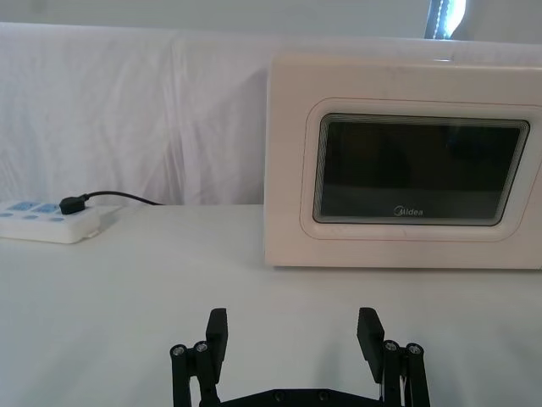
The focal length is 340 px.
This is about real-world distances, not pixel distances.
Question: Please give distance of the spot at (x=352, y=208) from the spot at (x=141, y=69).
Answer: 466 mm

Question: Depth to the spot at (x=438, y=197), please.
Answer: 389 mm

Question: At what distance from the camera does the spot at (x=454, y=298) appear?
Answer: 379 mm

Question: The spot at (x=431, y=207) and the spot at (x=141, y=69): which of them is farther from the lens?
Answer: The spot at (x=141, y=69)

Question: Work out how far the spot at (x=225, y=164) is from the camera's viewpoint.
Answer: 677 mm

